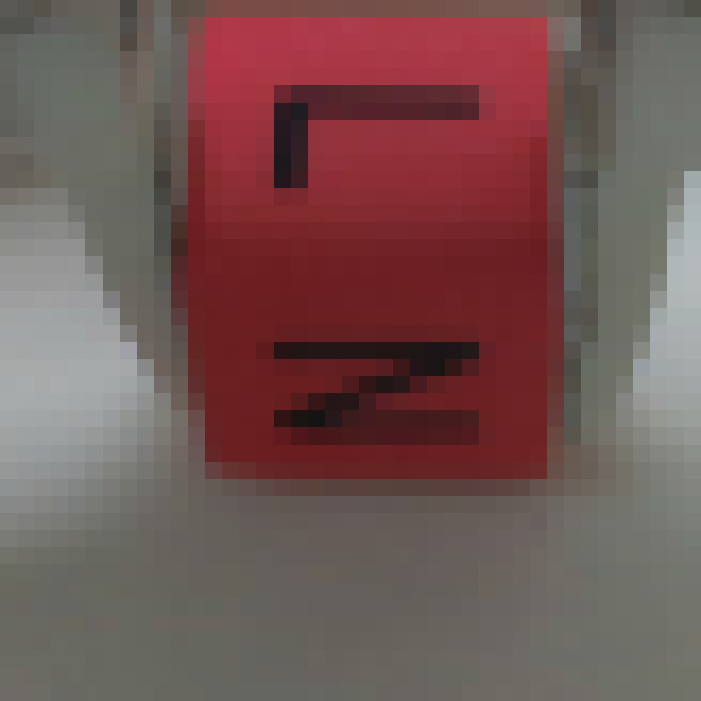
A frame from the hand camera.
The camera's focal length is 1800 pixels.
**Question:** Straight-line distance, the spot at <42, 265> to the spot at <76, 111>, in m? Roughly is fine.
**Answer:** roughly 0.05 metres

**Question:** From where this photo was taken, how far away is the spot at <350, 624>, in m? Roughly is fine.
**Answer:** roughly 0.18 metres

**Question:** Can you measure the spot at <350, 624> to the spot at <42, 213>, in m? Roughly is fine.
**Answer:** roughly 0.07 metres

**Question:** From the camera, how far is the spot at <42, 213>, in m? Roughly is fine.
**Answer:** roughly 0.21 metres

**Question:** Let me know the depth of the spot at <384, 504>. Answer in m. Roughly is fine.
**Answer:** roughly 0.19 metres

